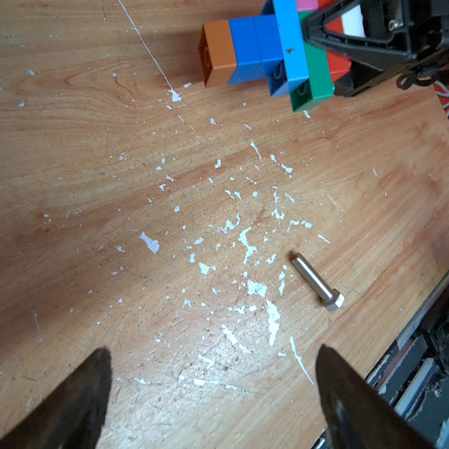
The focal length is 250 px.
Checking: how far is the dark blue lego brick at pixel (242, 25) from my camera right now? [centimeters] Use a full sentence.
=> From where the picture was taken, the dark blue lego brick at pixel (242, 25) is about 21.1 cm away.
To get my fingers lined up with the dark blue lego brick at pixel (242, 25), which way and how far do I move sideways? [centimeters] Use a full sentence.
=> The side-to-side move that centers the gripper on the dark blue lego brick at pixel (242, 25) is 2.7 cm right.
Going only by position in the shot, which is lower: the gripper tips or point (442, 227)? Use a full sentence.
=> In the shot, the gripper tips appear lower than point (442, 227).
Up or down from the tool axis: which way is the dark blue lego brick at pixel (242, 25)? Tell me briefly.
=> Move up.
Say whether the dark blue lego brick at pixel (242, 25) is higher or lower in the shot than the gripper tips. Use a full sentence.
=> In the shot, the dark blue lego brick at pixel (242, 25) appears higher than the gripper tips.
